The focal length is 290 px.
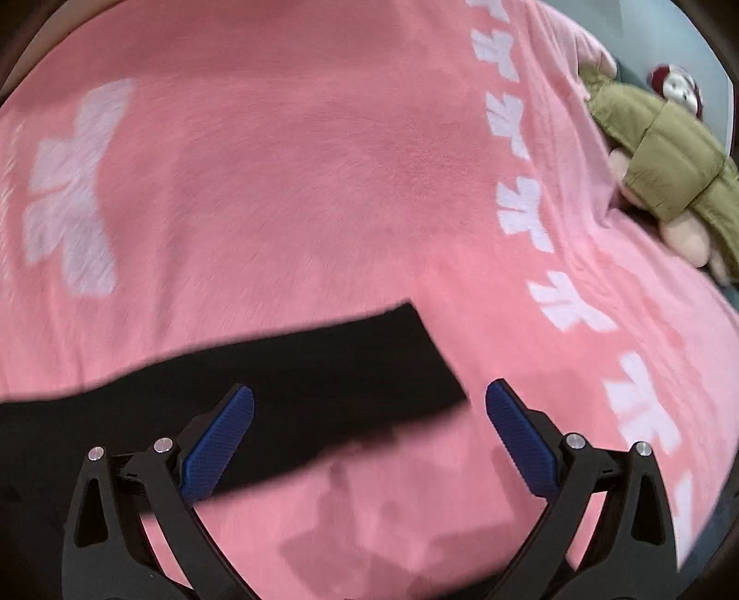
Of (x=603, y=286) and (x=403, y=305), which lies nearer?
(x=403, y=305)

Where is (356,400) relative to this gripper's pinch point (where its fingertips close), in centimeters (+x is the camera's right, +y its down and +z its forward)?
(-0.8, 2.4, 3.6)

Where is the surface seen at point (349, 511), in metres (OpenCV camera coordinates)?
(-0.010, 0.114, 0.122)

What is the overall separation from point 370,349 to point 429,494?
0.103 metres

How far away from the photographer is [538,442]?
0.066m

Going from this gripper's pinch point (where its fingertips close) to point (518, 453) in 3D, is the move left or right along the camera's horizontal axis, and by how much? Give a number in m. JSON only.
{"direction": "right", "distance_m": 0.049}

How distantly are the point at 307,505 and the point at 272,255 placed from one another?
19.8 centimetres

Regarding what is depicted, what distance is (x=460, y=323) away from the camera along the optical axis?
21.2 cm

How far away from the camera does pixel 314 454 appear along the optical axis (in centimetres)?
14.7

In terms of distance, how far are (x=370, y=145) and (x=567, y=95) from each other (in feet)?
1.378

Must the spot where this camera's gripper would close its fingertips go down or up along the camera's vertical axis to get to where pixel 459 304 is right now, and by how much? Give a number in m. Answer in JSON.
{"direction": "up", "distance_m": 0.034}

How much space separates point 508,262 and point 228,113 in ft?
1.051

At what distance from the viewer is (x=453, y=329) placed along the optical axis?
0.209 meters

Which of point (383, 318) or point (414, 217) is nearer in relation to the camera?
point (383, 318)

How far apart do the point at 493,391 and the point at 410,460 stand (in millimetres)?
75

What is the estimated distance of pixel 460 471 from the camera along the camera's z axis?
0.134m

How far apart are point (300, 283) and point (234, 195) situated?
0.105 m

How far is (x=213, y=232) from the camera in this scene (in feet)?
0.745

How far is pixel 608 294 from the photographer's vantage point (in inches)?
10.24

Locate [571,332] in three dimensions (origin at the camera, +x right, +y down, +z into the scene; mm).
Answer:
(177, 27, 201)

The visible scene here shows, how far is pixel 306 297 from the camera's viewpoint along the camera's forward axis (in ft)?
0.763

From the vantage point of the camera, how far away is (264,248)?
0.782ft

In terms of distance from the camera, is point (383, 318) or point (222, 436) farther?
point (383, 318)

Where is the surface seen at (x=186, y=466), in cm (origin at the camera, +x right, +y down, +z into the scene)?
(-5.0, 4.6, 5.7)

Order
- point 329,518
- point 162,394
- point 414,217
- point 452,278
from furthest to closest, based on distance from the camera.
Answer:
point 414,217 > point 452,278 > point 162,394 > point 329,518

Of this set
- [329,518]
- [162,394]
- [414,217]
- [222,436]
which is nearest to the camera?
[222,436]

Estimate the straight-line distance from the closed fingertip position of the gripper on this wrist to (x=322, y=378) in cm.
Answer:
5.8
